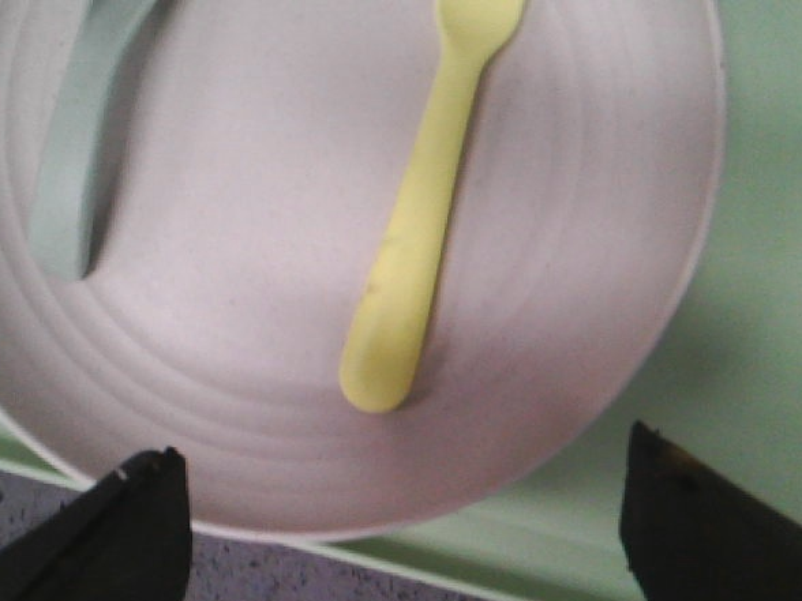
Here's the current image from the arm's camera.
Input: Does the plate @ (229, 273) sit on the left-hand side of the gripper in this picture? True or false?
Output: true
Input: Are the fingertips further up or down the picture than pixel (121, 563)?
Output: up
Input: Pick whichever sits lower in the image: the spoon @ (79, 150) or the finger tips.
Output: the finger tips
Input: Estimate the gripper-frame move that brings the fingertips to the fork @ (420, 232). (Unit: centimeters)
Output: right 0.6 cm, up 2.3 cm, forward 9.8 cm
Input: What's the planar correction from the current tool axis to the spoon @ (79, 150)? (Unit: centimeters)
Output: left 9.2 cm, up 4.6 cm
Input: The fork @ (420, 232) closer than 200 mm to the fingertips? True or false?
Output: true
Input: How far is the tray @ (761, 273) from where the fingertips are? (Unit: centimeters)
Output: 15.1 cm
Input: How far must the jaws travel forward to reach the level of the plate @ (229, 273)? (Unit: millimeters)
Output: 101 mm
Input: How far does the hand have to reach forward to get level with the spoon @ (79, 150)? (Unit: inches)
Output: 3.9 in
